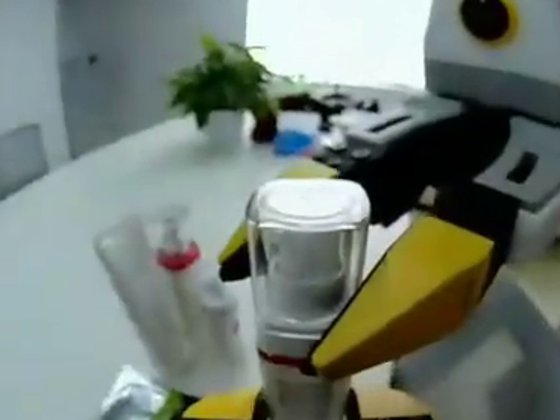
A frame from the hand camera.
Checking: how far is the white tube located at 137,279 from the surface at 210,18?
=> Roughly 252.8 cm.
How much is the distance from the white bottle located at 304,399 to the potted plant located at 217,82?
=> Roughly 98.4 cm.
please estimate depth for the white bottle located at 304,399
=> Roughly 8.1 cm.
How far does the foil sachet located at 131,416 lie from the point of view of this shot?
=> Roughly 25.0 cm.
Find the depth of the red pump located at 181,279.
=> Roughly 28.4 cm.
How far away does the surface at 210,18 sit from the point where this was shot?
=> Roughly 217.3 cm.
